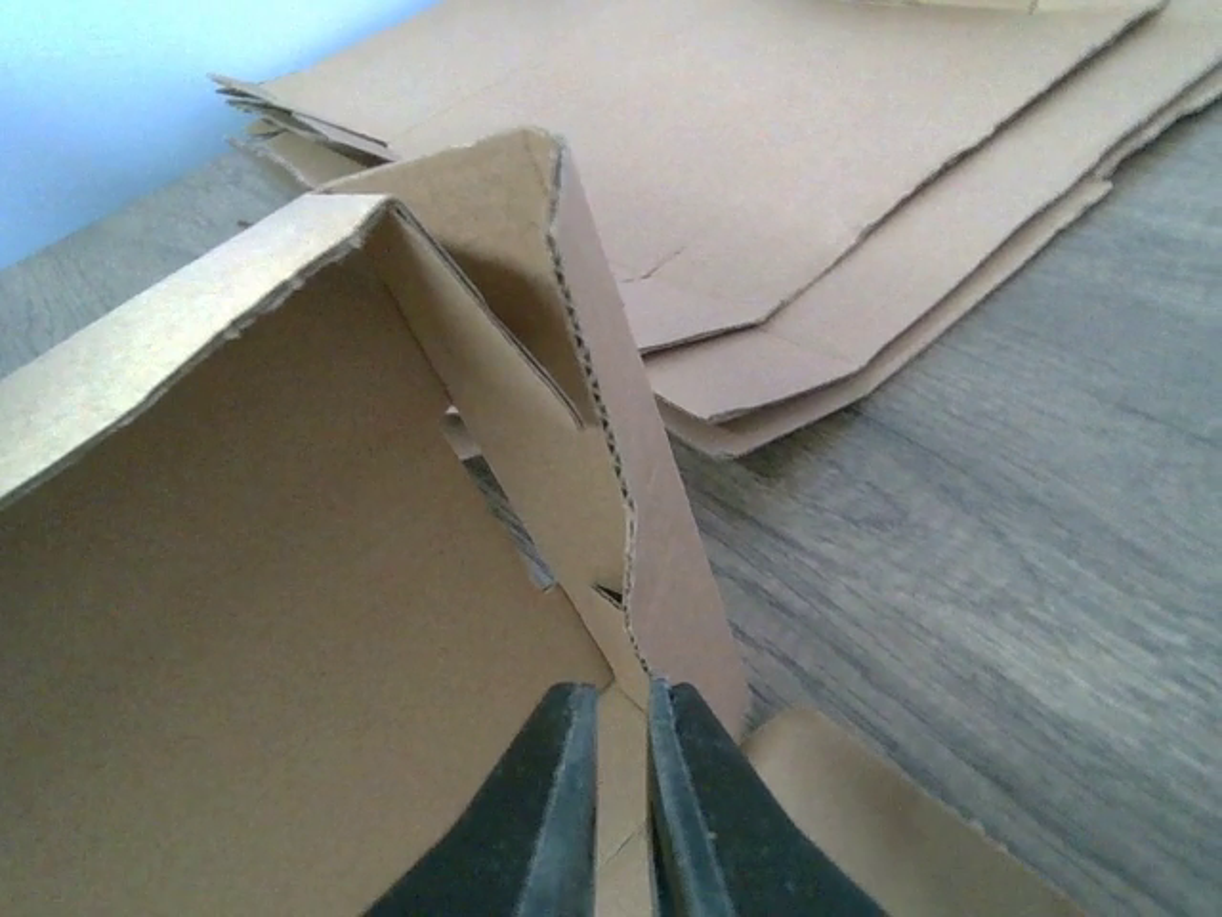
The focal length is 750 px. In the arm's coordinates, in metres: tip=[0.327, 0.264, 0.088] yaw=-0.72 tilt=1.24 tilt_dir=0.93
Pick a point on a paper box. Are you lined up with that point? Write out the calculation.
Paper box: at (281, 635)
Spot straight below the gripper: (705, 898)
Error right in the picture: about -0.052 m
Error up in the picture: about 0.018 m
Picture right, in the arm's axes = (cos(yaw), sin(yaw)) = (cos(-0.72), sin(-0.72)) = (0.752, -0.659)
Picture up, in the arm's axes = (-sin(yaw), cos(yaw)) = (0.659, 0.752)
Move = error right * picture right + error up * picture up = -0.052 * (0.752, -0.659) + 0.018 * (0.659, 0.752) = (-0.027, 0.048) m
Goal = tip + move = (0.327, 0.264) + (-0.027, 0.048) = (0.300, 0.312) m
Length of the move = sqrt((-0.027)^2 + 0.048^2) = 0.055 m
Lined up (within 0.02 m)? 0.055 >= 0.02, so no
